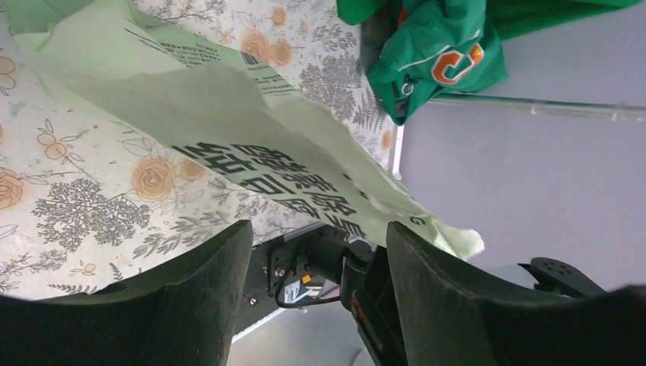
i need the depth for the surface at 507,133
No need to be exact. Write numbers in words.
sixty-one centimetres
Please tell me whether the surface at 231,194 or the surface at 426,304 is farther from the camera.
the surface at 231,194
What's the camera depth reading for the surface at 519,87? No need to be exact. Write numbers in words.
fifty-nine centimetres
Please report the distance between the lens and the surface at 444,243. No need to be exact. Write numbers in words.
fifteen centimetres
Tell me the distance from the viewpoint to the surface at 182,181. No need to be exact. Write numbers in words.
thirty-three centimetres
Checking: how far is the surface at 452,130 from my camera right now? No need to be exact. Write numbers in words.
sixty-seven centimetres
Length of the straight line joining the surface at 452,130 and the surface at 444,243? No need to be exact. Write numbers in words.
fifty-eight centimetres
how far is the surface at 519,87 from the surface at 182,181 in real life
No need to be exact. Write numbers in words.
fifty-nine centimetres
